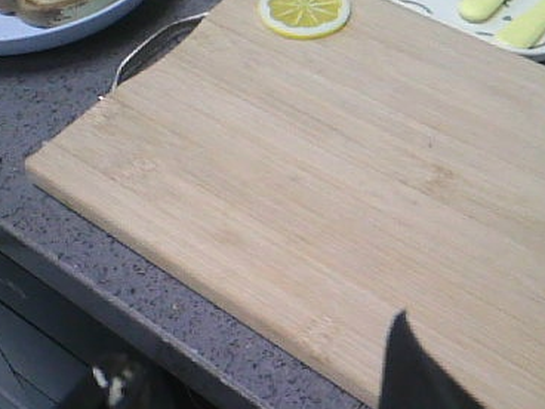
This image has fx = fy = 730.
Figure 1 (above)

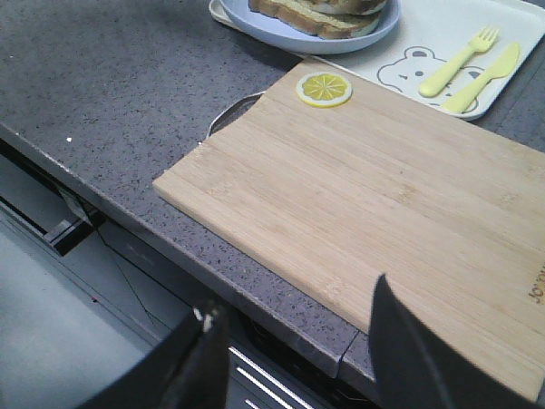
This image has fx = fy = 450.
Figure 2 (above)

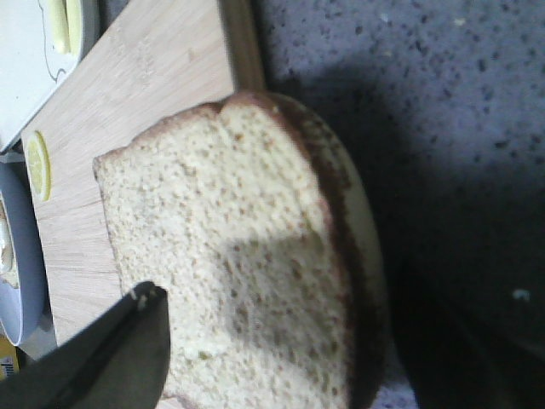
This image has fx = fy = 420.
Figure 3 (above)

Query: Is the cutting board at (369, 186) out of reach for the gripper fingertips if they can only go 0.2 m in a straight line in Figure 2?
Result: yes
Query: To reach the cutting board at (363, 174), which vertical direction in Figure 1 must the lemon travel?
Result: down
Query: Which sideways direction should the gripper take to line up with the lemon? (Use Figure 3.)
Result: left
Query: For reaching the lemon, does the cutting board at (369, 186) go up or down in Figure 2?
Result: up
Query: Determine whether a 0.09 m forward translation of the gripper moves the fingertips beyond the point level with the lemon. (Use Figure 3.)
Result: no
